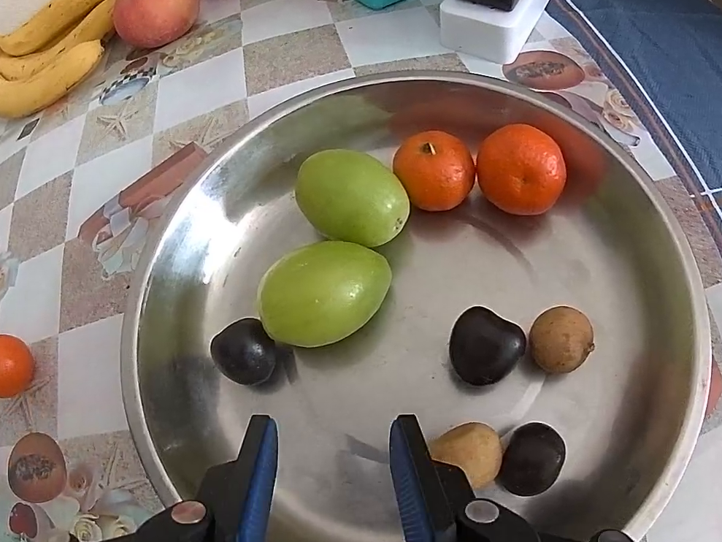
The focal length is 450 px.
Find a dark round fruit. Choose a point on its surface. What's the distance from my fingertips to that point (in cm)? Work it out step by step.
Where the fingertips would meet: pixel (332, 437), depth ≈ 12.9 cm
Dark round fruit: pixel (487, 343), depth ≈ 15.1 cm
Ahead = object depth - fingertip depth = 15.1 - 12.9 = 2.2 cm
Right of the fingertips ≈ 5.5 cm
Down from the fingertips ≈ -2.6 cm
Total distance = √(ahead² + right² + down²) = √(2.2² + 5.5² + (-2.6)²) = 6.5 cm
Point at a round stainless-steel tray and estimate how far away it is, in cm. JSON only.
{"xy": [613, 255], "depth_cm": 16.4}
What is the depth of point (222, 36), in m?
0.285
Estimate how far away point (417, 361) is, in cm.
17.7
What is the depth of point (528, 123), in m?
0.178
